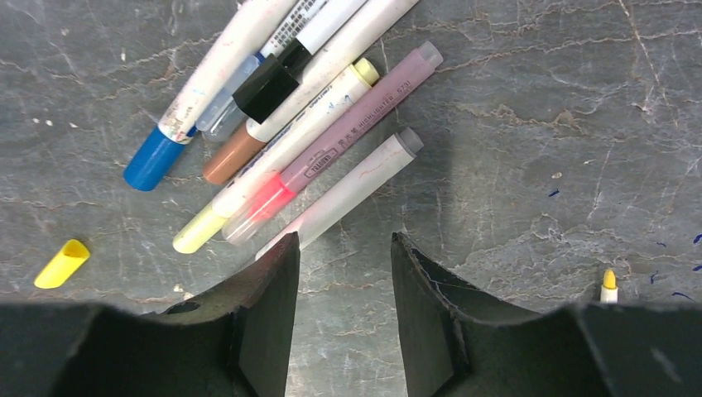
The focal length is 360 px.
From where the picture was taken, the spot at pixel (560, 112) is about 0.14m away.
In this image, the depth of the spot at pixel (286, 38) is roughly 0.14m.
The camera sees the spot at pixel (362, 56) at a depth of 0.14m.
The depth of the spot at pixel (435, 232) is 0.16m.
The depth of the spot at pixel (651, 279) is 0.15m.
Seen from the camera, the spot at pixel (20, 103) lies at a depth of 0.18m.
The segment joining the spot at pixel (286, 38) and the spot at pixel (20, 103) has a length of 0.14m.
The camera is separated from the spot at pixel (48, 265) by 0.19m.
